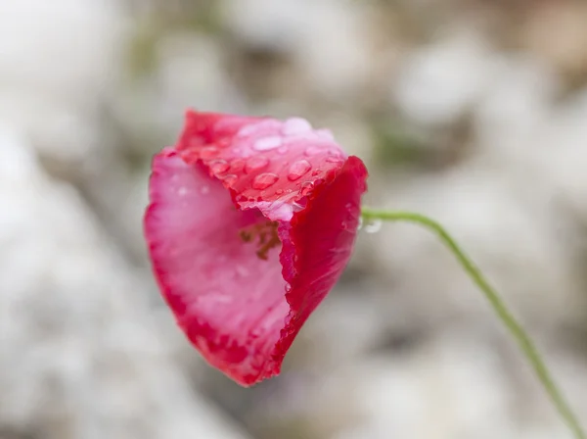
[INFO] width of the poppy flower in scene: 4.9 cm
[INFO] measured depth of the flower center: 22.9 cm
